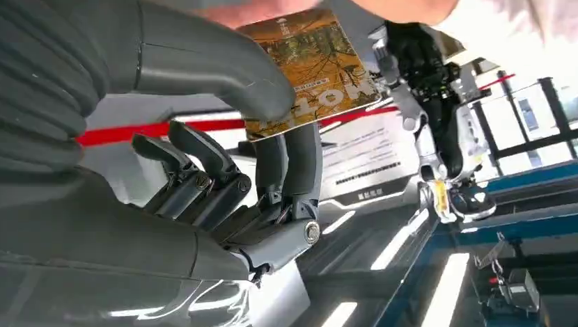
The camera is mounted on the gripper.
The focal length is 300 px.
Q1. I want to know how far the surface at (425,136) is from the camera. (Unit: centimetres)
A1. The surface at (425,136) sits about 149.0 centimetres away.

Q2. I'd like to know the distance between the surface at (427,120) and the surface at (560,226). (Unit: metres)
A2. The distance is about 2.492 metres.

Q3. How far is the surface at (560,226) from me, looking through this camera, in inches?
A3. The camera is 112.4 inches from the surface at (560,226).

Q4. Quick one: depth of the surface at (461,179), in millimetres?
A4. The surface at (461,179) sits about 1580 millimetres away.

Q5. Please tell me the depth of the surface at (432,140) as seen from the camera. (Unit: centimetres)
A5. About 148.6 centimetres.

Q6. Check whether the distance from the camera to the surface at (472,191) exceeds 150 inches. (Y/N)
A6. N

